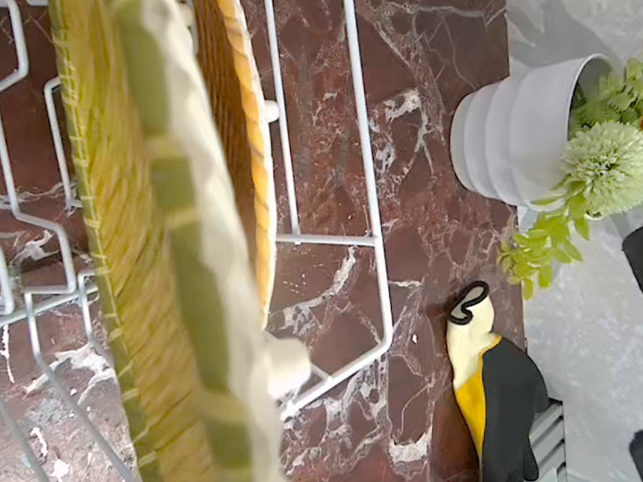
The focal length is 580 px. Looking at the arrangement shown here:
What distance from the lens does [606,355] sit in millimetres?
712

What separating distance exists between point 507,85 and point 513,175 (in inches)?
3.03

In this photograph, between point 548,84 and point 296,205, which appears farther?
point 548,84

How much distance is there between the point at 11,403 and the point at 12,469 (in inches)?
1.25

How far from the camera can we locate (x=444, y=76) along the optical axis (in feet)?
1.785

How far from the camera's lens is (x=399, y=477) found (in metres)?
0.536

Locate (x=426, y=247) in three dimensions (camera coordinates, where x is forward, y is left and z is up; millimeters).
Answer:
(542, -94, -4)

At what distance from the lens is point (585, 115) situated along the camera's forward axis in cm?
47.0

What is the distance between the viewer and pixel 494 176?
0.524 metres

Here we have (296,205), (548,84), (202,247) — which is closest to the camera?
(202,247)

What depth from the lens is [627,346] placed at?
69.1 cm

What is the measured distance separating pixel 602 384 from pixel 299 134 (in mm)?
513

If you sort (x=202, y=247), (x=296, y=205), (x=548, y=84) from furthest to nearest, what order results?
(x=548, y=84) → (x=296, y=205) → (x=202, y=247)

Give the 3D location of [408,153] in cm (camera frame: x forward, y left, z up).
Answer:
(51.3, -7.5, 7.4)

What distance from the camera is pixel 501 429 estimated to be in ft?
1.965

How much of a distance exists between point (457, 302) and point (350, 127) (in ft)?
0.716

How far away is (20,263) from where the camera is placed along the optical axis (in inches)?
11.35

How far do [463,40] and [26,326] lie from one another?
0.451 meters

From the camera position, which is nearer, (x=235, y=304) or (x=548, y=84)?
(x=235, y=304)

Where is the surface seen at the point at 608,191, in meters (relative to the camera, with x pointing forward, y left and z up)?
(0.432, -0.204, 0.035)

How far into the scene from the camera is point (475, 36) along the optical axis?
0.575 meters

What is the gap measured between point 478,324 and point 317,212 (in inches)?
9.48

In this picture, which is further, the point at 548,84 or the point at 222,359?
the point at 548,84
